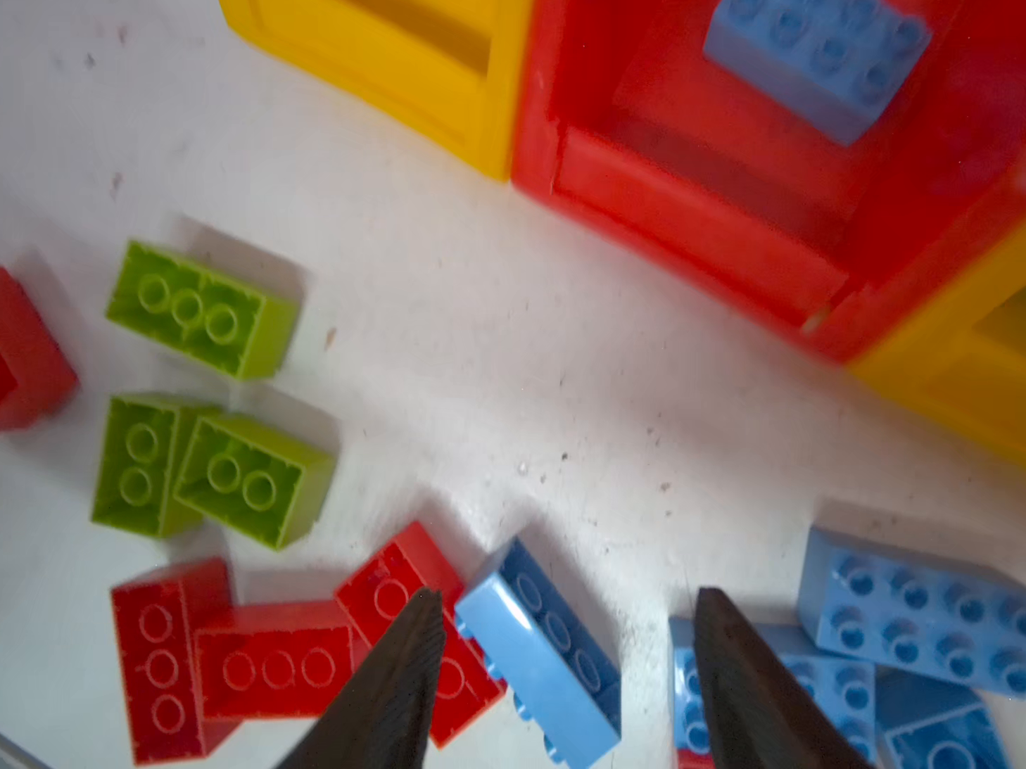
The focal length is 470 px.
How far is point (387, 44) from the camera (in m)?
0.15
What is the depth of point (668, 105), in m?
0.18
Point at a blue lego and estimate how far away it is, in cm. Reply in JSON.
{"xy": [928, 615], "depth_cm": 15.1}
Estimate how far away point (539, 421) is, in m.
0.19
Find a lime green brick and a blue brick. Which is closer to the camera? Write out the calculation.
Lime green brick: pixel (149, 427), depth ≈ 18.5 cm
Blue brick: pixel (806, 34), depth ≈ 15.3 cm
Comparison: 15.3 < 18.5
Closer: blue brick
